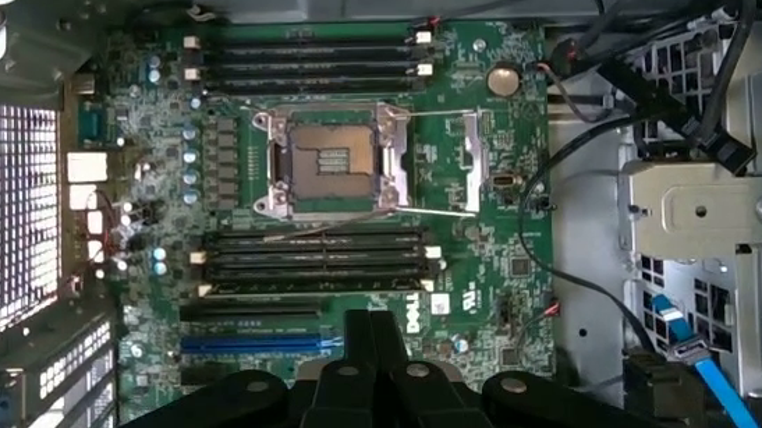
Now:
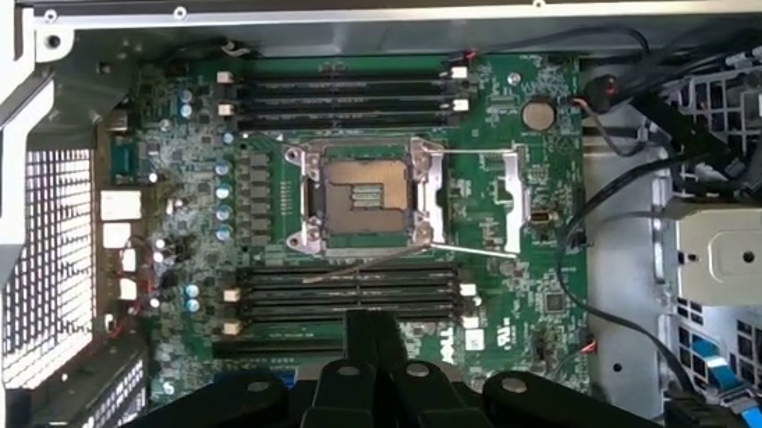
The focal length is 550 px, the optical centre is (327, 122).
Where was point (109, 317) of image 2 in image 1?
[75, 278]
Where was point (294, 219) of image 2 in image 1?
[261, 184]
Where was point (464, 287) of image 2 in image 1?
[429, 250]
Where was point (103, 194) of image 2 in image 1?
[69, 156]
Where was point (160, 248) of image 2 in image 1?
[128, 212]
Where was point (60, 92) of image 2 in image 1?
[15, 41]
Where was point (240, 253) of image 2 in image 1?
[207, 217]
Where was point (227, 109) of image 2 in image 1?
[194, 73]
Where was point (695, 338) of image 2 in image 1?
[656, 298]
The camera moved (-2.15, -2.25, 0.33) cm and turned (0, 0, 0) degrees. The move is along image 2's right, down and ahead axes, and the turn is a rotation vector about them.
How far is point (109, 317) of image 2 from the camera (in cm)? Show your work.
Match in image 1: (75, 278)
Lens distortion: small
Corrected for the turn = (75, 278) rotated by (0, 0, 0) degrees = (75, 278)
Shift in y = 278 - 317 = -39 px
Pixels from centre = 278 - 122 = 156 px
Depth = (focal length · move down - pixels from centre · move ahead) / shift = (550 · (-2.25) - 156 · 0.33) / (-39) = (-1237.5 - 51.48) / (-39) = -1288.98 / (-39) = 33.1 cm
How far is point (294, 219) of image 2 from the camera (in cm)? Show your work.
Match in image 1: (261, 184)
Lens distortion: small
Corrected for the turn = (261, 184) rotated by (0, 0, 0) degrees = (261, 184)
Shift in y = 184 - 219 = -35 px
Pixels from centre = 184 - 122 = 62 px
Depth = (focal length · move down - pixels from centre · move ahead) / shift = (550 · (-2.25) - 62 · 0.33) / (-35) = (-1237.5 - 20.46) / (-35) = -1257.96 / (-35) = 35.9 cm
